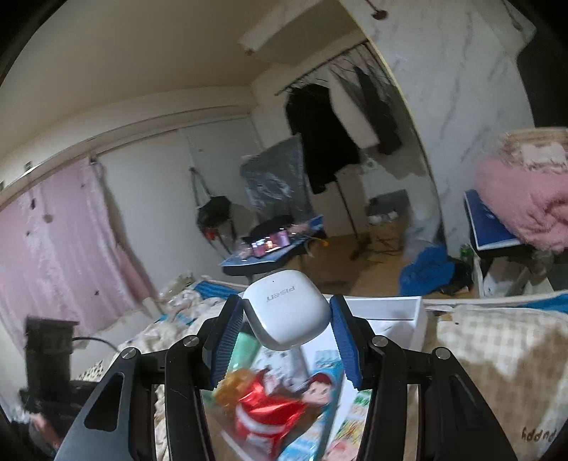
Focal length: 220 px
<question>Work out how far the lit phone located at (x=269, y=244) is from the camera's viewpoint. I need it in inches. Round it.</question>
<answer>Approximately 36 in.</answer>
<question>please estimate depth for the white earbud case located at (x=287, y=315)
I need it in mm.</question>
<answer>Close to 108 mm.</answer>
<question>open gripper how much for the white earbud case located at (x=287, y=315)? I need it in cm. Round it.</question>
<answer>I'd estimate 4 cm.</answer>
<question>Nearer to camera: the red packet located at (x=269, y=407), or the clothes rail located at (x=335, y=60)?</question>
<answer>I'd say the red packet.</answer>
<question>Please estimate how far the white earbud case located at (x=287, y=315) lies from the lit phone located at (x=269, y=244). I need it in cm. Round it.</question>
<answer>About 82 cm.</answer>
